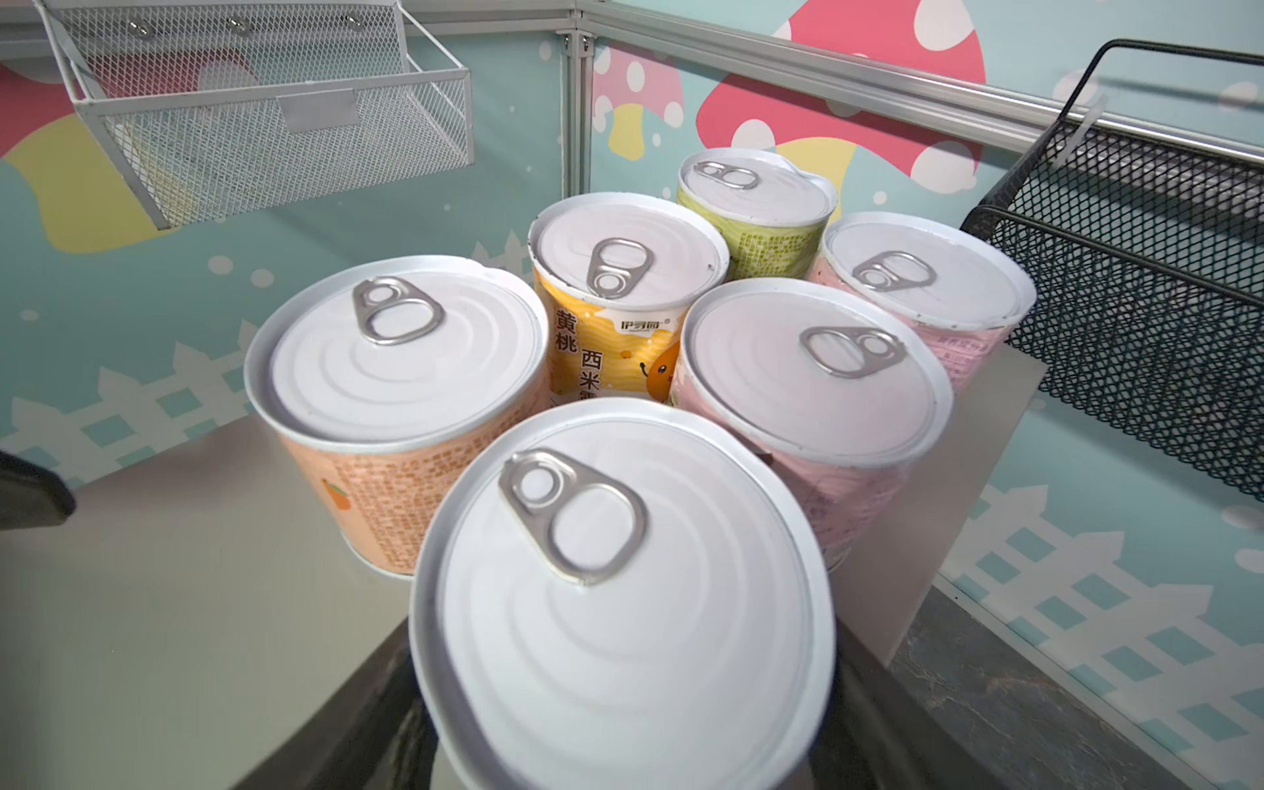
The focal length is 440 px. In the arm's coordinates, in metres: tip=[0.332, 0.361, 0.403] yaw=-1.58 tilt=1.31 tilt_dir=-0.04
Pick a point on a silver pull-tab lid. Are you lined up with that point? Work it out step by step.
Silver pull-tab lid: pixel (537, 505)
Going straight down, the gripper lands at: (616, 629)
Gap right in the picture ≈ -0.018 m
Gap up in the picture ≈ 0.014 m
Picture right, in the arm's axes = (cos(yaw), sin(yaw)) = (cos(-1.58), sin(-1.58)) = (-0.009, -1.000)
Picture up, in the arm's axes = (-sin(yaw), cos(yaw)) = (1.000, -0.009)
Move = gap right × picture right + gap up × picture up = -0.018 × (-0.009, -1.000) + 0.014 × (1.000, -0.009) = (0.014, 0.018) m
New position = tip + move = (0.332, 0.361) + (0.014, 0.018) = (0.346, 0.379) m
Length of the move = √(0.014² + 0.018²) = 0.023 m
Lined up (within 0.02 m)? 0.023 ≥ 0.02, so no
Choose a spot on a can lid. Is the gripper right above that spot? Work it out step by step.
Can lid: pixel (937, 275)
Going straight down, the gripper lands at: (616, 629)
Gap right in the picture ≈ 0.119 m
Gap up in the picture ≈ 0.109 m
Picture right, in the arm's axes = (cos(yaw), sin(yaw)) = (cos(-1.58), sin(-1.58)) = (-0.009, -1.000)
Picture up, in the arm's axes = (-sin(yaw), cos(yaw)) = (1.000, -0.009)
Move = gap right × picture right + gap up × picture up = 0.119 × (-0.009, -1.000) + 0.109 × (1.000, -0.009) = (0.108, -0.120) m
New position = tip + move = (0.332, 0.361) + (0.108, -0.120) = (0.440, 0.241) m
Length of the move = √(0.108² + (-0.120)²) = 0.161 m
Lined up (within 0.02 m)? 0.161 ≥ 0.02, so no
